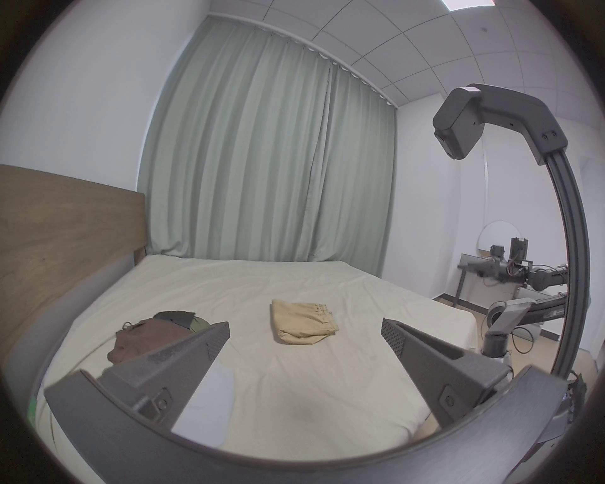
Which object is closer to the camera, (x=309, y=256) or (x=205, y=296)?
(x=205, y=296)

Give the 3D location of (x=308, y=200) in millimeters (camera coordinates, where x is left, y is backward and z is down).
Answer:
(-57, -1595, -418)

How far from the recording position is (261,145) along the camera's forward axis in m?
1.291

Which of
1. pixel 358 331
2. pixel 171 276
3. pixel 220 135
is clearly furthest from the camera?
pixel 220 135

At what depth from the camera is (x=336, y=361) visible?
1.452ft

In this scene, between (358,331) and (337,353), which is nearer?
(337,353)

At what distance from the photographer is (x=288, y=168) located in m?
1.466

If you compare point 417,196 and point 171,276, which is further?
point 417,196

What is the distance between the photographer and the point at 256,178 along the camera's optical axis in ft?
4.383

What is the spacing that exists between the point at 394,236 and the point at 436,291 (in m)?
1.001

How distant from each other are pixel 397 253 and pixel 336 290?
5.150 feet

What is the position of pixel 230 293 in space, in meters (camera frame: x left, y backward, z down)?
(0.364, -0.771, 0.260)

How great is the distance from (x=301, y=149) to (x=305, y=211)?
0.618 m

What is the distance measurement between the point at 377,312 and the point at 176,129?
1845mm

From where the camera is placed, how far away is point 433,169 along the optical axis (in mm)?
1677

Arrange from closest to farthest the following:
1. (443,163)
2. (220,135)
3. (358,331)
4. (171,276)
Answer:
(358,331)
(171,276)
(220,135)
(443,163)

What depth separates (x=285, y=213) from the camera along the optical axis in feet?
5.116

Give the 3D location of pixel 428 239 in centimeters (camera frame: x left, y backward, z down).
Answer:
(-163.3, -179.0, -3.5)

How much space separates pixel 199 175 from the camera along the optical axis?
110.8 centimetres

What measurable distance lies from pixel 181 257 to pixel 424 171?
2914 mm

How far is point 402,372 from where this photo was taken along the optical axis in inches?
14.98

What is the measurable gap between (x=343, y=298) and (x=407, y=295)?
0.554 m

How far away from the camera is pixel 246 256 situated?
1437 mm
